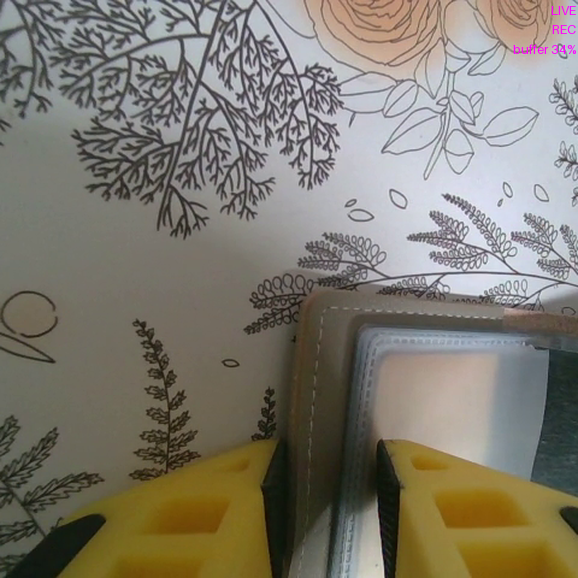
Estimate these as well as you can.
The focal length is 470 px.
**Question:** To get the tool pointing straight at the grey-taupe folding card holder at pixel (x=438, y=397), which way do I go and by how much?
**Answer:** Right 2.4 centimeters, up 0.5 centimeters

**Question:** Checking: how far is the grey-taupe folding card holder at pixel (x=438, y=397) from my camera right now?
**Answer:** 10.4 centimeters

